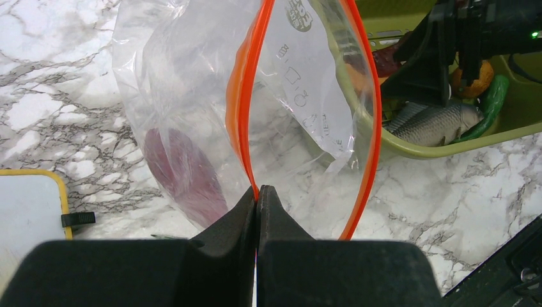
What's the camera depth reading for point column 52, row 169? Use mm.
~317 mm
What's the distance to point column 103, row 245 from the camera position? Use mm.
~34 mm
How much distance separates the camera from point column 415, row 105? Use mm.
~392 mm
How far away from the viewer does point column 7, row 126 sit? Use mm.
~320 mm
